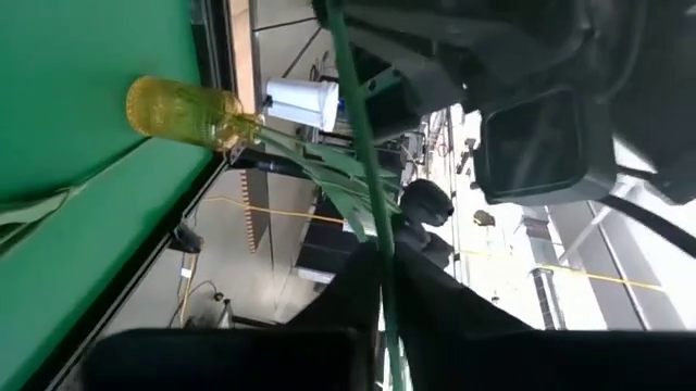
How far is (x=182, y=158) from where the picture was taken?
18.54 inches

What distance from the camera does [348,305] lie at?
0.249 feet

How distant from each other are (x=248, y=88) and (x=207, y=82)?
181 mm

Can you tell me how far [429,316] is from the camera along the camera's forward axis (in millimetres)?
77

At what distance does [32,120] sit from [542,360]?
0.345 metres

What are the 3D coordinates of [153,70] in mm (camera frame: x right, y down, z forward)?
(-216, -139, 378)

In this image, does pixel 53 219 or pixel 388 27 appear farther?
pixel 53 219

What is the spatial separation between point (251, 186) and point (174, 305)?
4.125 feet

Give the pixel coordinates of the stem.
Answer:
[384, 235]

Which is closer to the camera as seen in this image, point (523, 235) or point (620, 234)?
point (620, 234)

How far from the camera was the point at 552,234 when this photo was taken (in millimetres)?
3706

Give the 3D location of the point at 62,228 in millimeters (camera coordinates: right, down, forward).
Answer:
(-253, 27, 303)

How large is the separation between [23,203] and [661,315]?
313.7 centimetres

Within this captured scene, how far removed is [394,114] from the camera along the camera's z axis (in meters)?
0.201

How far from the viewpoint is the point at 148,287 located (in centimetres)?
199.8

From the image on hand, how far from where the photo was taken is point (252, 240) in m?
3.624

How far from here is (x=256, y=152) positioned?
8.734 feet

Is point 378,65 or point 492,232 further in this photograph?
point 492,232
